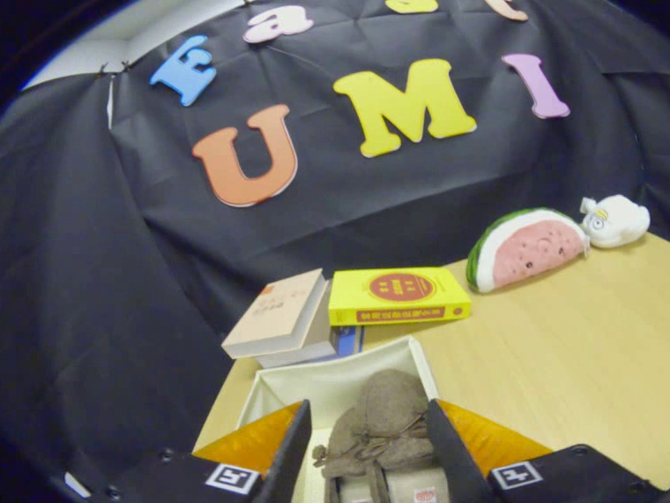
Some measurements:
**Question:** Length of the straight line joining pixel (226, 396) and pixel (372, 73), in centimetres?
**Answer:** Approximately 102.2 cm.

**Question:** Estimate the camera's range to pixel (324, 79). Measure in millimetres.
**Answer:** Approximately 702 mm.

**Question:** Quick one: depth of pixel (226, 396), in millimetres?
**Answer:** Approximately 489 mm.

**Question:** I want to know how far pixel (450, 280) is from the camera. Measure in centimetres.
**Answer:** Approximately 56.4 cm.

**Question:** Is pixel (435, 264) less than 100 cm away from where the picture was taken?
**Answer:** Yes.

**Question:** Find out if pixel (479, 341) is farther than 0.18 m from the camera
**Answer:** Yes.

